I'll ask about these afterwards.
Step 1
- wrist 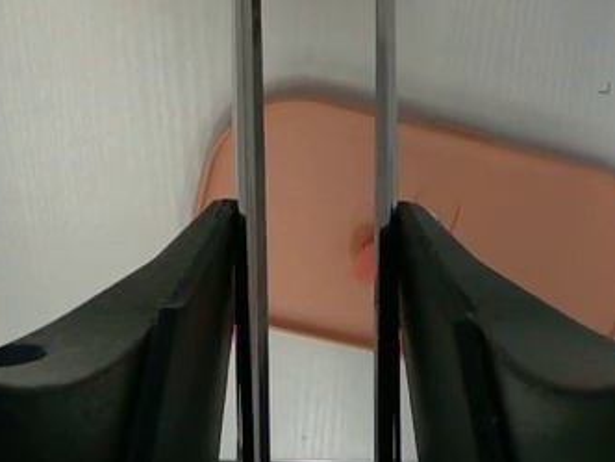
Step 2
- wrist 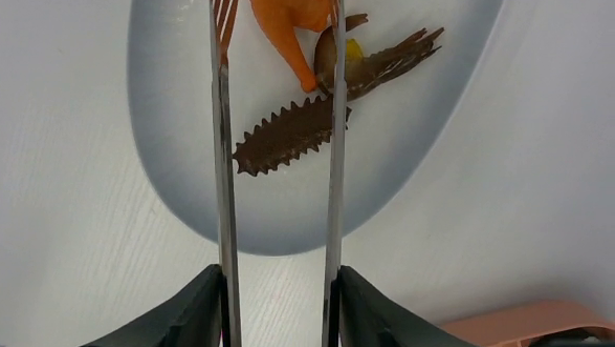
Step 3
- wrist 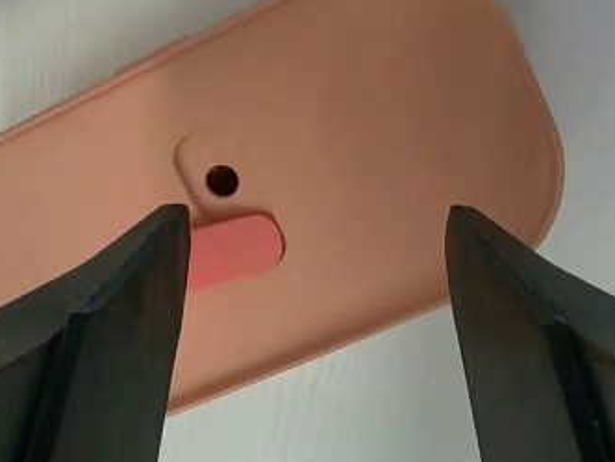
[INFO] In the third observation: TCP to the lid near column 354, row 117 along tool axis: 5.3 cm.
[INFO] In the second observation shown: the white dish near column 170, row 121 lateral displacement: 6.8 cm left.
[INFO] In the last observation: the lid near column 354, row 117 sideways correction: 1.1 cm right.
